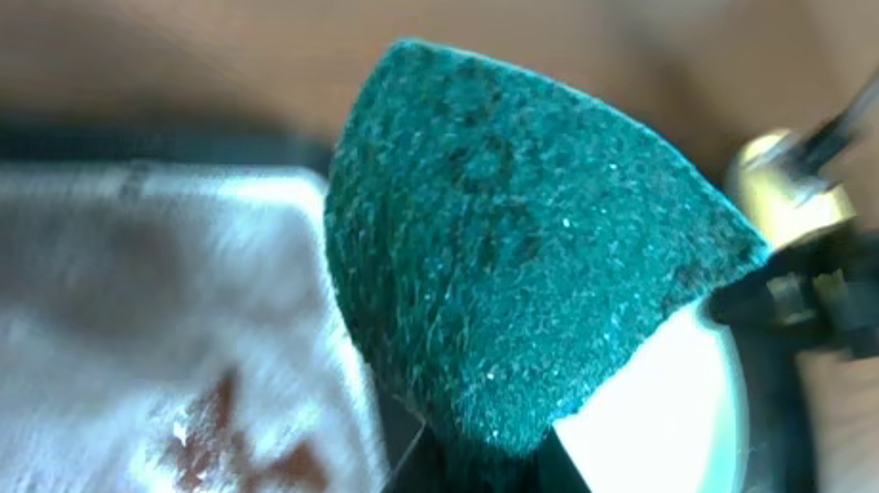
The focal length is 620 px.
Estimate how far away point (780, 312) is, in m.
0.377
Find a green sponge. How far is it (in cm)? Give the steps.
Position in the image: (530, 230)
Endpoints: (359, 98), (624, 363)
Size in the image = √((624 - 359)² + (363 - 98)²) = 375 px
Actual size ≈ 5.5 cm
Depth = focal length · actual size / size in the image = 620 · 5.5 / 375 = 9.1 cm
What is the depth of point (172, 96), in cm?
25.9
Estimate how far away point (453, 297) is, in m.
0.082
